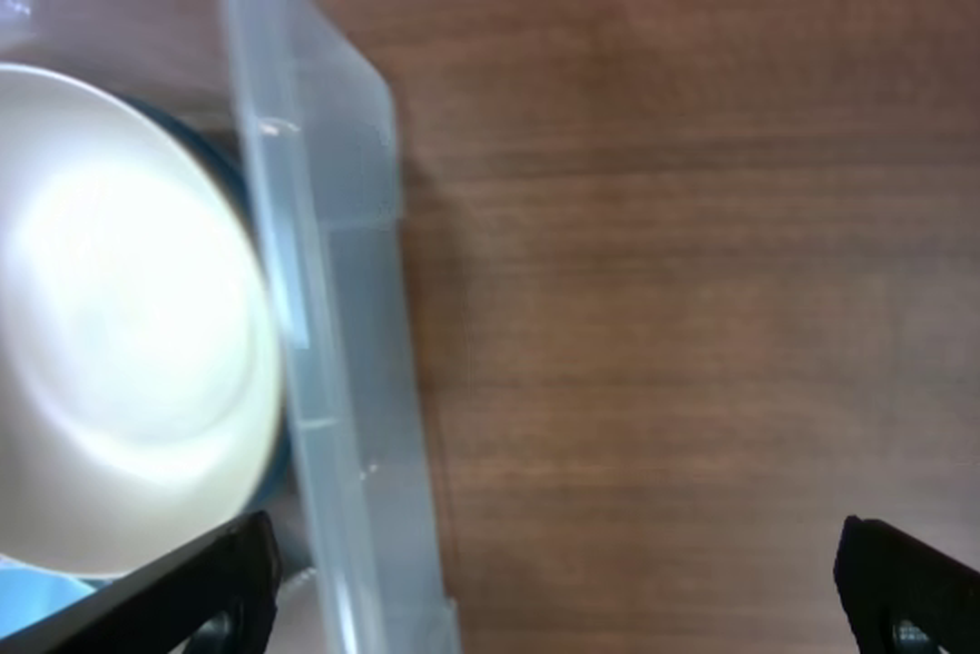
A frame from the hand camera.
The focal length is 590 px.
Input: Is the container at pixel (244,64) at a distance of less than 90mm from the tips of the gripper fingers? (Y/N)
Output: N
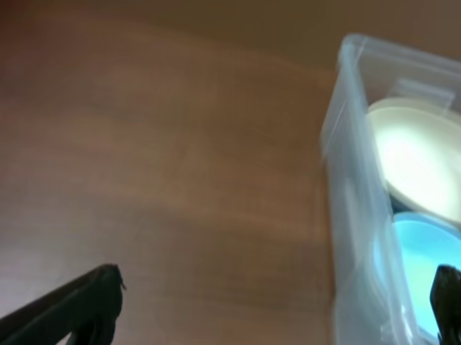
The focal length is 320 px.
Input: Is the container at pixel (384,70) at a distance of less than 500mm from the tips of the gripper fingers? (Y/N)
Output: Y
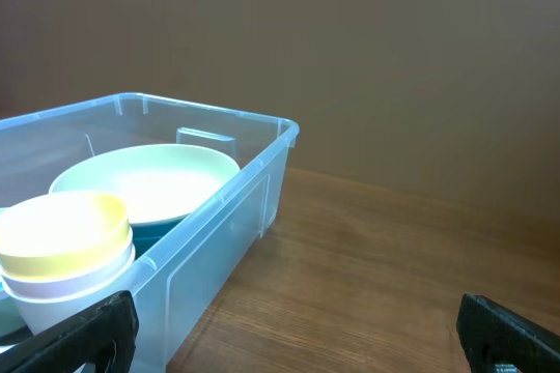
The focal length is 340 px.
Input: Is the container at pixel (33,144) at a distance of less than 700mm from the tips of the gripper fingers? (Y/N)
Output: Y
